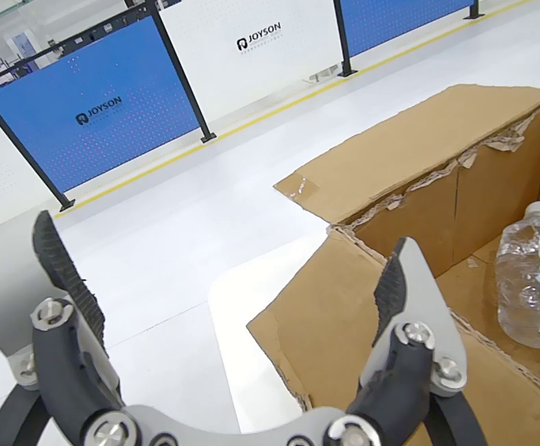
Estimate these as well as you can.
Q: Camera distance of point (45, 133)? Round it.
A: 240 cm
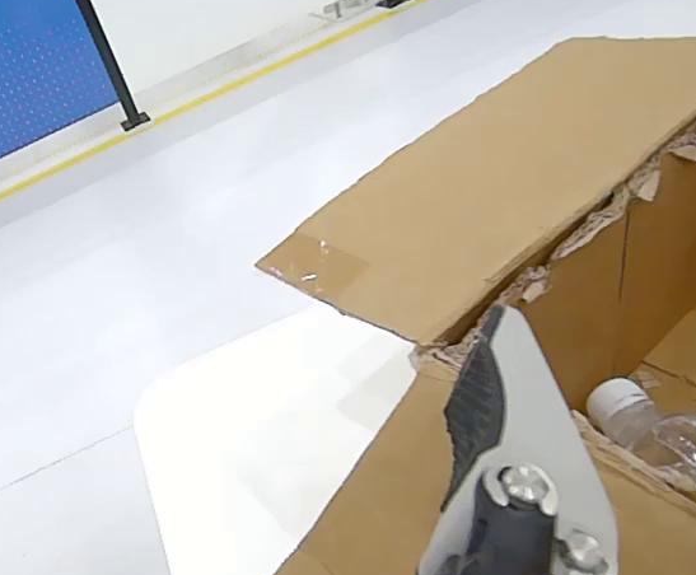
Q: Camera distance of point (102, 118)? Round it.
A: 269 cm
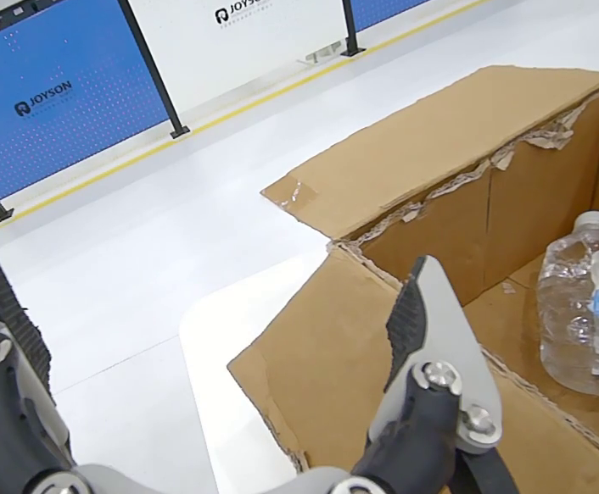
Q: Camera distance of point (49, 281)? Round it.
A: 178 cm
